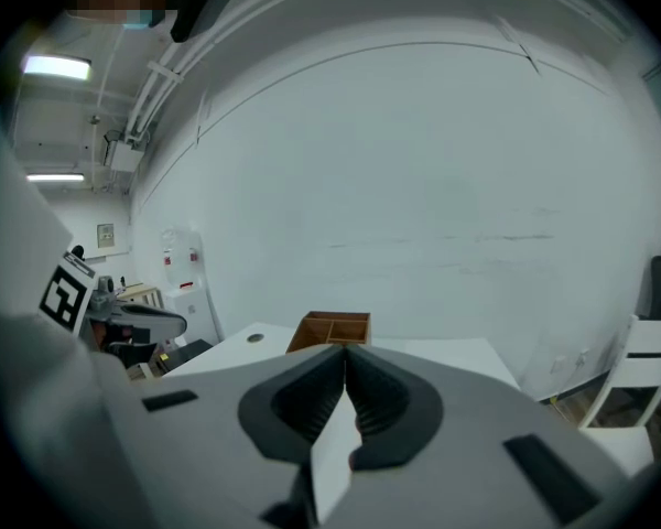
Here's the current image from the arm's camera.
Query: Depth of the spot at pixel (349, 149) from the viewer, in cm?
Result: about 64.6 centimetres
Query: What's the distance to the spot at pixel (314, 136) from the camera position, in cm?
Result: about 69.7 centimetres
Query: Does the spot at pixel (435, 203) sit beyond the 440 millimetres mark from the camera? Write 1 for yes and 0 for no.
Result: 1
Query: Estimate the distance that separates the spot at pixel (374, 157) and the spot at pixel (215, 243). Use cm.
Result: about 115.4 centimetres
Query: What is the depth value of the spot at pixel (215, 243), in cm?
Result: about 108.0 centimetres
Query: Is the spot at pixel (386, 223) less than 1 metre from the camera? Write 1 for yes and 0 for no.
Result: 1
